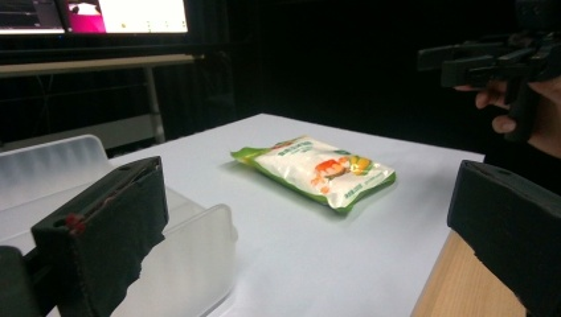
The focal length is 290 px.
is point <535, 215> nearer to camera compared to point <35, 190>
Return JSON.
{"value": true}
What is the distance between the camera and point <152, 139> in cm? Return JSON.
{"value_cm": 193.0}
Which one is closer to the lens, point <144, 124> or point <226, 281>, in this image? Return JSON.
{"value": "point <226, 281>"}
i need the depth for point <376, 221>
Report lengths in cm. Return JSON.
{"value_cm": 31.9}
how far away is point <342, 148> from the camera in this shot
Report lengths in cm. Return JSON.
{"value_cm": 53.0}
